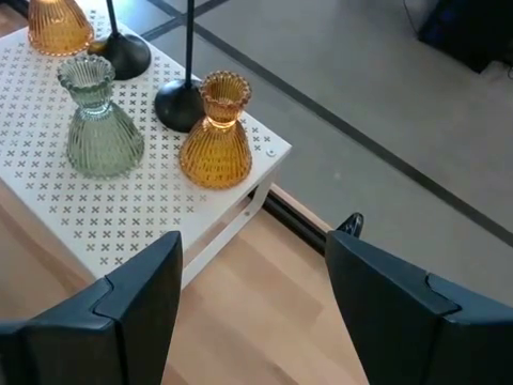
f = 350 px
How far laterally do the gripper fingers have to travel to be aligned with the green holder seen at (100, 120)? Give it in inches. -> 4.5 inches left.
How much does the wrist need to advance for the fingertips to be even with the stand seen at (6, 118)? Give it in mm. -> 234 millimeters along the approach axis.
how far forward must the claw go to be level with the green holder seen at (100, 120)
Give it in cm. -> Close to 18.8 centimeters.
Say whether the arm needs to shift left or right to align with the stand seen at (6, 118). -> Going by the photo, left.
